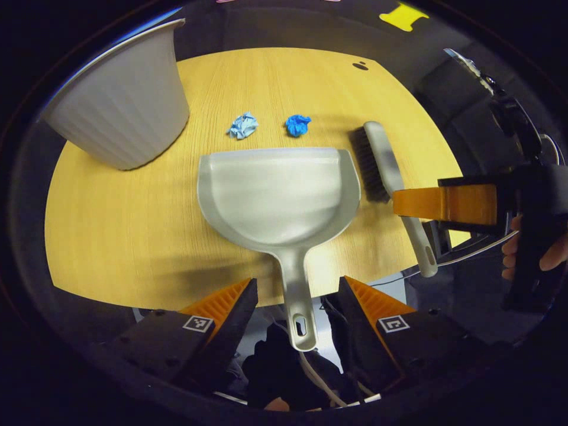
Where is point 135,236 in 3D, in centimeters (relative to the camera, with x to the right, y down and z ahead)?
(-20.1, 3.4, 19.5)

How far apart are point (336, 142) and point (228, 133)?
16.1 cm

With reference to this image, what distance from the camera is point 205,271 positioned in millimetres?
201

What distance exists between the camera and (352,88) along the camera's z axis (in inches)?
11.97

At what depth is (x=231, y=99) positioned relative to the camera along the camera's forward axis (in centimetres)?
26.1

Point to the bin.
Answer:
(121, 112)

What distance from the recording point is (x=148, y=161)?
0.685ft

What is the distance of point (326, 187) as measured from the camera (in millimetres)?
236

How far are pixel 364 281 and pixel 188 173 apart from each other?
0.928 ft

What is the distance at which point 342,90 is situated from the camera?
29.7cm

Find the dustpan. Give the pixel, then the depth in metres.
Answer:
(279, 192), 0.228 metres

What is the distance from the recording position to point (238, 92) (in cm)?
26.7

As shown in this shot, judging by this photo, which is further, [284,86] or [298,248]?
[284,86]

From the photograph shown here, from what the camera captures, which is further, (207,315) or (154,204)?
(154,204)

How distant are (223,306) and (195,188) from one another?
176 mm

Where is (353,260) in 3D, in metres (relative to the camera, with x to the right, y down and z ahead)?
(0.088, 0.069, 0.223)

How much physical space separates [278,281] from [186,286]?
0.114 meters

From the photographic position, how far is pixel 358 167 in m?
0.257
